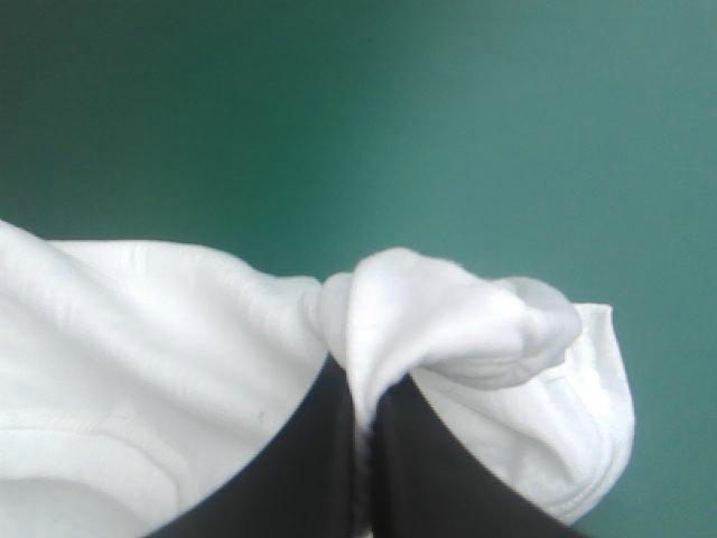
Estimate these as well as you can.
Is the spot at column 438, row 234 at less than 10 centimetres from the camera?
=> No
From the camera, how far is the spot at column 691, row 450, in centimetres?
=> I'd estimate 21.3 centimetres.
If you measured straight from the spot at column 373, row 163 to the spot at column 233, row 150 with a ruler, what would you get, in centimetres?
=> Somewhere around 7.7 centimetres.
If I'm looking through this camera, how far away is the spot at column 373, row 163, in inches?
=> Roughly 11.0 inches from the viewpoint.
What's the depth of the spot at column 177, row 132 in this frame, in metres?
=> About 0.306 metres from the camera.
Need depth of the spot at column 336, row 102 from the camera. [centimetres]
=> Approximately 29.6 centimetres.
